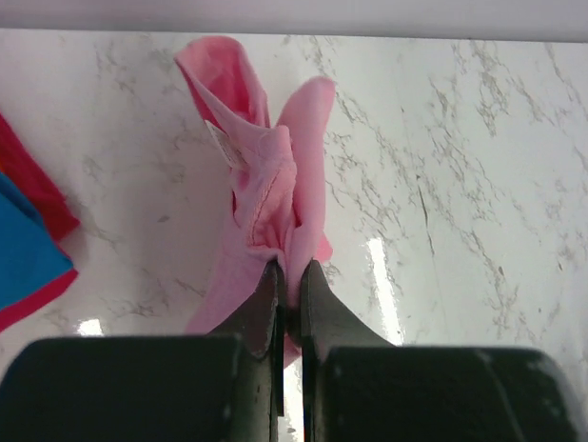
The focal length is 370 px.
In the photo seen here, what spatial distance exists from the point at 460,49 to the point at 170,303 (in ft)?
1.587

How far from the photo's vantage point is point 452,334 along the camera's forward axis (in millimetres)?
453

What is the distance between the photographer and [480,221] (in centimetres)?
48.7

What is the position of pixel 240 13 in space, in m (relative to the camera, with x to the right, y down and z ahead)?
(-0.051, -0.196, 0.351)

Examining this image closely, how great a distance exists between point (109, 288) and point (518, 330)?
50.4 cm

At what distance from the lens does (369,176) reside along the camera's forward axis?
1.387ft

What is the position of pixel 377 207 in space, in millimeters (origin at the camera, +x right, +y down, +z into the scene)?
(95, -16, 424)

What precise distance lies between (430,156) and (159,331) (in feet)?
1.194

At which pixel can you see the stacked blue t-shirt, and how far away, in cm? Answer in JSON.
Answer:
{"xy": [18, 257], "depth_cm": 22.0}

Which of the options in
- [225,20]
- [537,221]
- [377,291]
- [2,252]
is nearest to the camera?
[2,252]

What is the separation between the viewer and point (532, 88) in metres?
0.552

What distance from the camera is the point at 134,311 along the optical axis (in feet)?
1.045

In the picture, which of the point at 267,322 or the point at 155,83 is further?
the point at 155,83

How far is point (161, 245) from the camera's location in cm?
33.1

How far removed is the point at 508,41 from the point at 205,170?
19.44 inches

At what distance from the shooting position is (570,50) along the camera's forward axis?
600 mm

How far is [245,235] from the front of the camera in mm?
147

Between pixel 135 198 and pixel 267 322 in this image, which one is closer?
pixel 267 322
